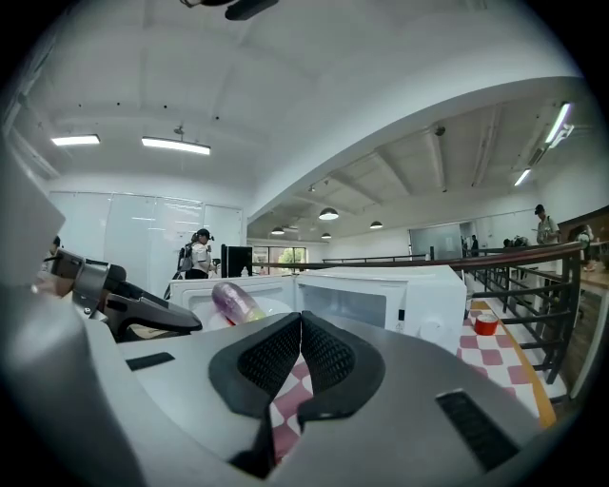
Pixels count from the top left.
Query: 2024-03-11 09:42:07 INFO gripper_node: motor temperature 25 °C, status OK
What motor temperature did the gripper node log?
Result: The gripper node logged a motor temperature of 25 °C.
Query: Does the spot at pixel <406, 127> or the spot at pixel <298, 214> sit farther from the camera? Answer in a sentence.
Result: The farther one is the spot at pixel <298, 214>.
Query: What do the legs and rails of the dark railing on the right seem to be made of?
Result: Dark-painted metal
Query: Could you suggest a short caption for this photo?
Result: Robot gripper in a bright, white workspace
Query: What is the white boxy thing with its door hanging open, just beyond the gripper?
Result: It looks like a microwave oven.
